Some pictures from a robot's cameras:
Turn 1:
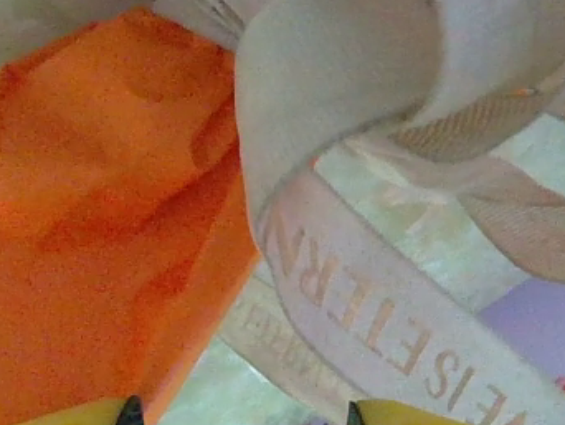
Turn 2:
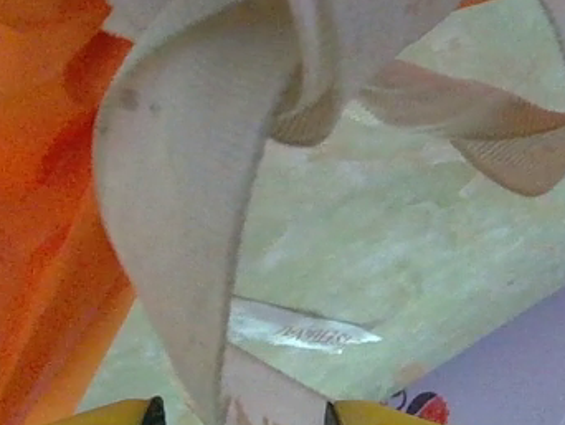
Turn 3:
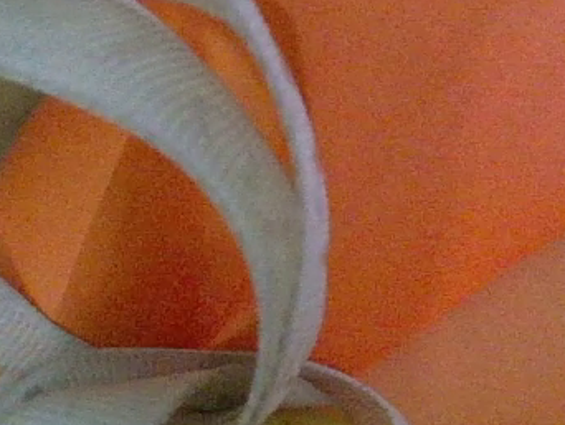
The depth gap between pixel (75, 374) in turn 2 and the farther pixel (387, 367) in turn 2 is thirty-seven centimetres.
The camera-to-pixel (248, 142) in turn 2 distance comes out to six centimetres.
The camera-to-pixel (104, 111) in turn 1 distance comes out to ten centimetres.
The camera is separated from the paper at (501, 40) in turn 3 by seven centimetres.
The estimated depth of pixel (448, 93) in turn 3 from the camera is eight centimetres.
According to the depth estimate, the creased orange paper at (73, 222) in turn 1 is ten centimetres from the camera.
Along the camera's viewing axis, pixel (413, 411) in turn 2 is fifty-eight centimetres out.
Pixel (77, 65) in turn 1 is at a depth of ten centimetres.
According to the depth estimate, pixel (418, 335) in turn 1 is eleven centimetres from the camera.
